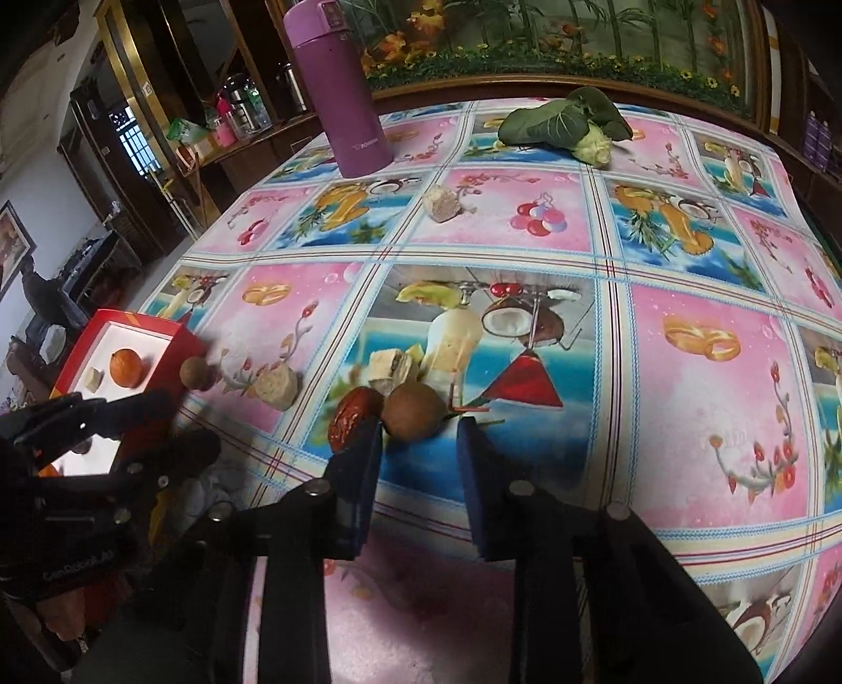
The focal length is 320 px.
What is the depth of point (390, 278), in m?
0.197
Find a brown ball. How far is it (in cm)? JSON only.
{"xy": [413, 414], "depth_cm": 12.2}
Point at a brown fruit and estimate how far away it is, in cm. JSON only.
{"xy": [361, 402], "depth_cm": 13.3}
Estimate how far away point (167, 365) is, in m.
0.169
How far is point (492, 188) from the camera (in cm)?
24.3
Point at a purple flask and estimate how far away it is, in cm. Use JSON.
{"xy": [367, 153], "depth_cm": 30.4}
